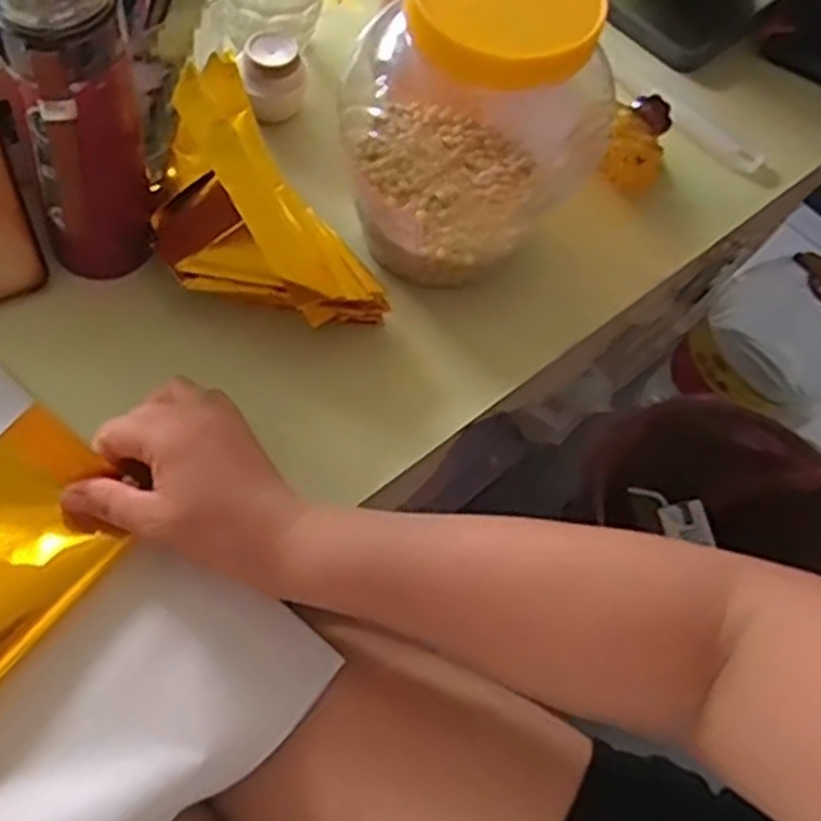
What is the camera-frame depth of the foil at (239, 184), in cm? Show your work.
Opposite edges: (189, 64), (356, 323)
Actual size across the line of sight ~ 19.0 cm
Size in the image = sqrt((356 - 189)**2 + (323 - 64)**2) = 308 px
Focal length ~ 890 px
Distance = focal length * actual size / size in the image = 890 * 19.0 / 308 = 54.9 cm
